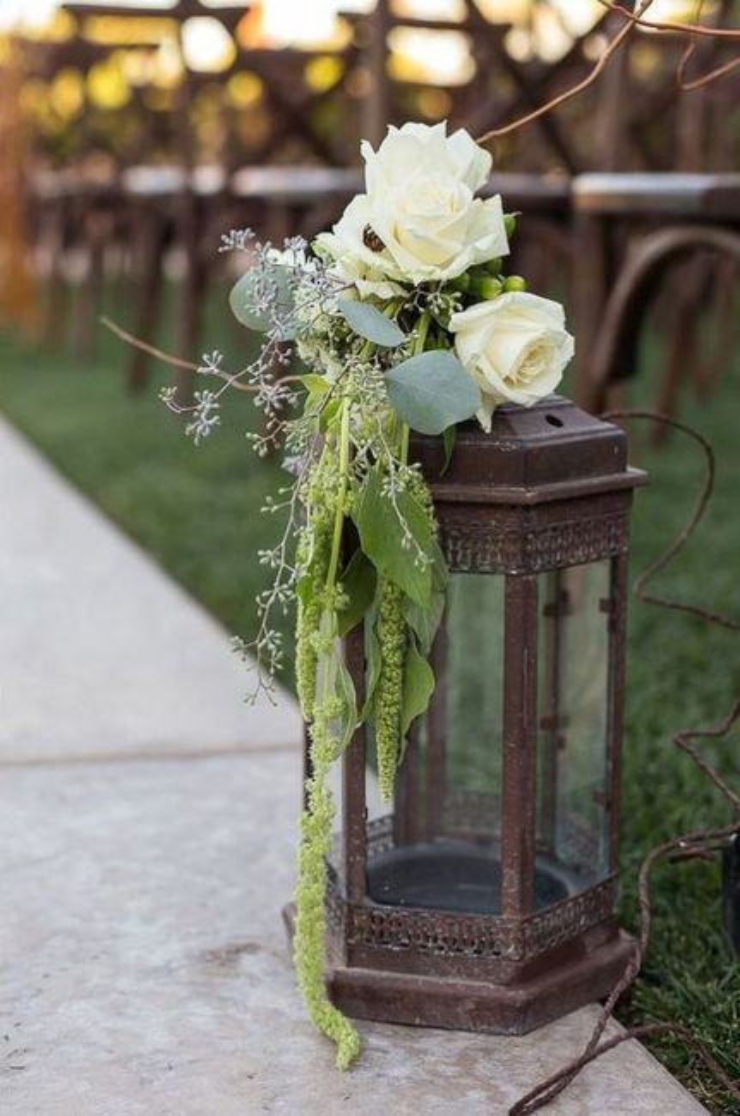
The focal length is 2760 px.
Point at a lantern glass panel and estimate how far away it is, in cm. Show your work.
Location: (454, 766)
Edge pixels: (430, 907), (481, 577)
Size in pixels = √((481 − 430)² + (907 − 577)²) = 334 px
Real size ≈ 20.9 cm
Distance = focal length × real size ÷ size in pixels = 2760 × 20.9 ÷ 334 = 172.7 cm
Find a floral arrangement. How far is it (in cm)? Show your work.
Location: (351, 460)
Edge pixels: (337, 1058), (419, 124)
Size in pixels = √((419 − 337)² + (1058 − 124)²) = 938 px
Real size ≈ 50.5 cm
Distance = focal length × real size ÷ size in pixels = 2760 × 50.5 ÷ 938 = 148.6 cm
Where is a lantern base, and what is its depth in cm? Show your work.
Location: (479, 994)
Edge pixels: (332, 1001), (613, 984)
Size in pixels = √((613 − 332)² + (1001 − 984)²) = 282 px
Real size ≈ 16.0 cm
Distance = focal length × real size ÷ size in pixels = 2760 × 16.0 ÷ 282 = 156.6 cm
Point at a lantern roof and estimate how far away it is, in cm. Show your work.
Location: (529, 457)
Edge pixels: (414, 459), (625, 450)
Size in pixels = √((625 − 414)² + (459 − 450)²) = 211 px
Real size ≈ 11.5 cm
Distance = focal length × real size ÷ size in pixels = 2760 × 11.5 ÷ 211 = 150.4 cm
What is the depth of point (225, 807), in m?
1.947
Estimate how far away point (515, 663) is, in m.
1.540
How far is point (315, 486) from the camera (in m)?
1.479
